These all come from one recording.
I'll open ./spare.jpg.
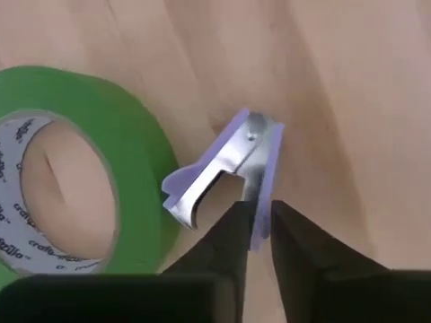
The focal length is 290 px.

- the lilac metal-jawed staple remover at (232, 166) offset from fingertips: 10 mm left, 14 mm up, 12 mm forward
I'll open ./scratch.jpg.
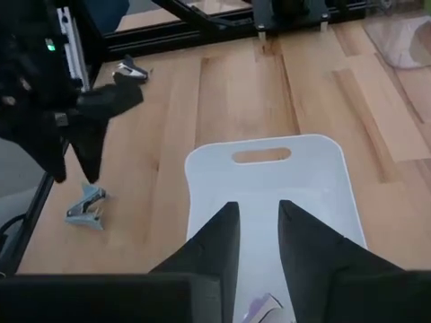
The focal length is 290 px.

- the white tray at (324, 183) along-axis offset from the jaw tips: 176 mm
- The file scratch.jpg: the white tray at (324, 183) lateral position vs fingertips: 84 mm right
